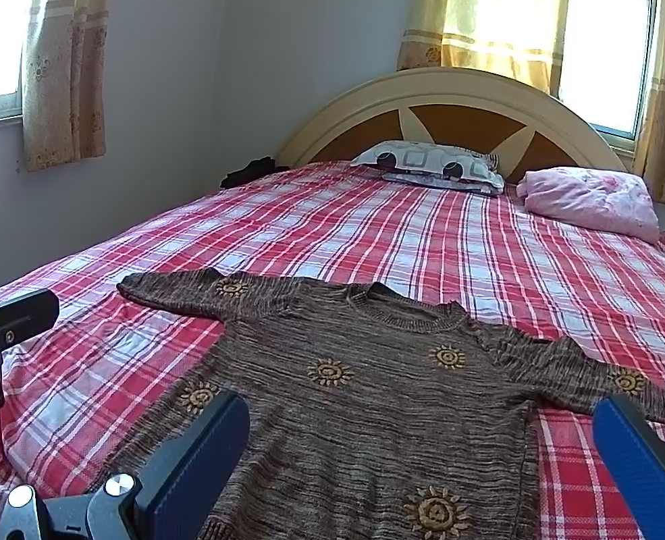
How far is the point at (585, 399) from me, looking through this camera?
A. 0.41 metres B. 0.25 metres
A

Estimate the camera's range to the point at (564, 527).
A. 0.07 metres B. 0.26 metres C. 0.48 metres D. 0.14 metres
B

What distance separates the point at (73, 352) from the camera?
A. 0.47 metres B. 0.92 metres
A

